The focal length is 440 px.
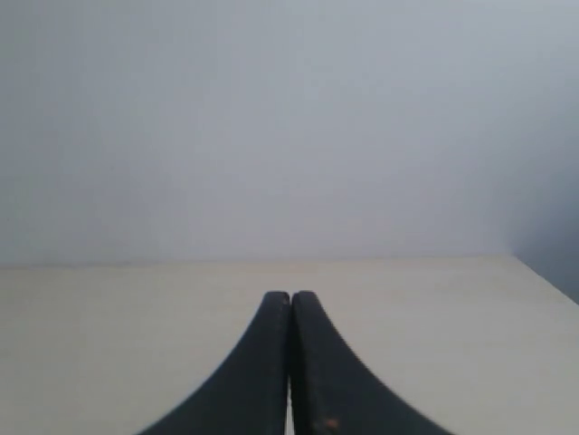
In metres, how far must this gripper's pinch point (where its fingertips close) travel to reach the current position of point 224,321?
0.443

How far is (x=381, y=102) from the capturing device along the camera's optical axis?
0.623 m

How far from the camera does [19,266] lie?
65.8cm

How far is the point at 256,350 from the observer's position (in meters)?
0.086

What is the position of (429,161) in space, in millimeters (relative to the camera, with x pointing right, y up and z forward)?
(209, 56, 664)

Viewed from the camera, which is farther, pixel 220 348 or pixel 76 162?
pixel 76 162

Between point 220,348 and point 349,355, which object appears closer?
point 349,355

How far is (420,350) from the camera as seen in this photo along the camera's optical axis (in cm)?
50.1

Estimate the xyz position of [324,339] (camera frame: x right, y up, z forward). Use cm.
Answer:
(0.7, -2.8, 9.0)

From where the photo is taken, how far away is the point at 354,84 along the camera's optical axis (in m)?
0.610

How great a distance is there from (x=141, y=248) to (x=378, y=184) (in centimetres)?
37.7

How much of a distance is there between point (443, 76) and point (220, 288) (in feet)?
1.386

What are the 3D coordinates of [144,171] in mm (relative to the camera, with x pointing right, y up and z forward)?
(-207, 40, 644)

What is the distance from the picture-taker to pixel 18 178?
0.634 meters

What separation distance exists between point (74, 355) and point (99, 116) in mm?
308

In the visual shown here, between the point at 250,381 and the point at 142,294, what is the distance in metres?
0.557

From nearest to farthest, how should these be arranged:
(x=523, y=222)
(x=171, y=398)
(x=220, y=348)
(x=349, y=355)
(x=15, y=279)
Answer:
(x=349, y=355) → (x=171, y=398) → (x=220, y=348) → (x=15, y=279) → (x=523, y=222)

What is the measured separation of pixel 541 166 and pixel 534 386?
358mm

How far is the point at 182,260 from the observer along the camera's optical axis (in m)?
0.703

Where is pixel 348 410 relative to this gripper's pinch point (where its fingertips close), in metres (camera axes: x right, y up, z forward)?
(0.010, 0.001, -0.053)

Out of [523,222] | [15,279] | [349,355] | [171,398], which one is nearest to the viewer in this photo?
[349,355]

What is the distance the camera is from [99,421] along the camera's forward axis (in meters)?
0.391

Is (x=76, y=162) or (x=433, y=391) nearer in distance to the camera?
(x=433, y=391)

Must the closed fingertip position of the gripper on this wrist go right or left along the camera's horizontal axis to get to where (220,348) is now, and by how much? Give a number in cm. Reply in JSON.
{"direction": "left", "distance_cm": 7.4}

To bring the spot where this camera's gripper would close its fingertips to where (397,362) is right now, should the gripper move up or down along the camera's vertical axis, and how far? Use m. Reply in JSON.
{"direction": "down", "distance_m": 0.142}

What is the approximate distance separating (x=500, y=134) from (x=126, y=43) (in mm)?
532

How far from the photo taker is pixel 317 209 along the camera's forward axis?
2.250 feet
